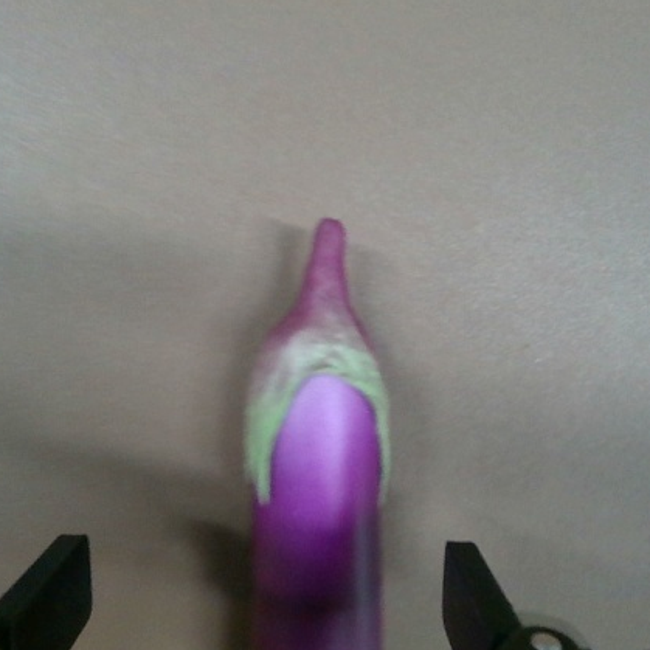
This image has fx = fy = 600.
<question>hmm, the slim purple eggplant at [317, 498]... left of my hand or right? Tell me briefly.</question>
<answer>Relative to the gripper, the slim purple eggplant at [317, 498] is on the right.</answer>
